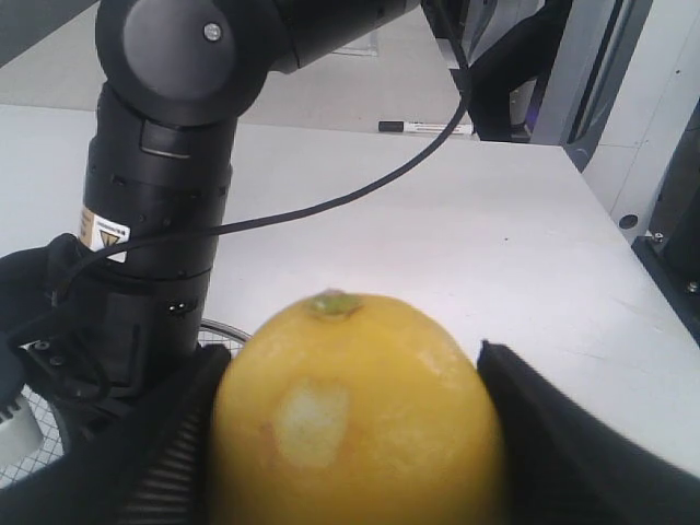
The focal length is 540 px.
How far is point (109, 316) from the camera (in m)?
0.230
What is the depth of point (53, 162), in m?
0.612
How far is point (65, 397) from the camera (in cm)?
23.0
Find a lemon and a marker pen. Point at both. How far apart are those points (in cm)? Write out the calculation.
Lemon: pixel (354, 409), depth ≈ 8.1 cm
Marker pen: pixel (424, 129), depth ≈ 75.1 cm
Offset across the image ≈ 20.6 cm
Depth offset = 75.1 - 8.1 = 67.0 cm
Total distance = sqrt(offset across the image^2 + depth offset^2) = sqrt(20.6^2 + 67.0^2) = 70.1 cm
